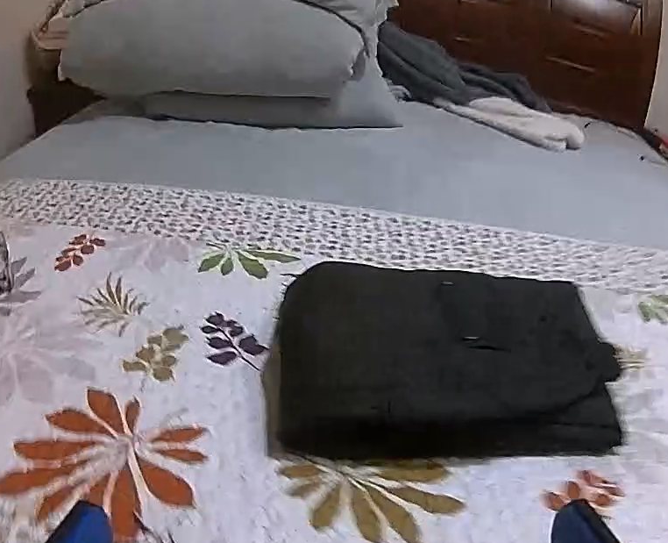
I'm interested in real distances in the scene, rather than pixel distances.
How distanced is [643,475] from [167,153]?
0.983 m

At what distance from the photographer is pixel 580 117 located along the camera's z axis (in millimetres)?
1846

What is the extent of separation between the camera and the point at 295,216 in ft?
2.831

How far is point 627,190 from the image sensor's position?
123.5 cm

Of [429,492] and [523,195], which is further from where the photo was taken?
[523,195]

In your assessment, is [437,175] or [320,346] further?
[437,175]

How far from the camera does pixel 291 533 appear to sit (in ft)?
1.212

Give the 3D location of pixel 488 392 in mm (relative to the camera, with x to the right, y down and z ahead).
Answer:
(147, 111, 489)

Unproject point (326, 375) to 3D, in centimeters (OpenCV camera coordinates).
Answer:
(-0.7, 9.4, 49.0)

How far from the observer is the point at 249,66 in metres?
1.089

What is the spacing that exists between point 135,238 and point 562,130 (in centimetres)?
115.3

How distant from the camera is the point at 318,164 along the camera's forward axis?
1.064 meters

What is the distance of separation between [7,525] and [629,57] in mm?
2247

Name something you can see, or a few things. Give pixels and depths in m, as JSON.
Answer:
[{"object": "dark wooden headboard", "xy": [546, 18], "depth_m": 1.755}, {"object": "floral quilted bedspread", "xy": [119, 451], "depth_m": 0.414}]

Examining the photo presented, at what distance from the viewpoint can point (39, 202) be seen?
812 mm

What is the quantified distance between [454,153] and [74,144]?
0.852 metres

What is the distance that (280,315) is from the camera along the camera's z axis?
590mm
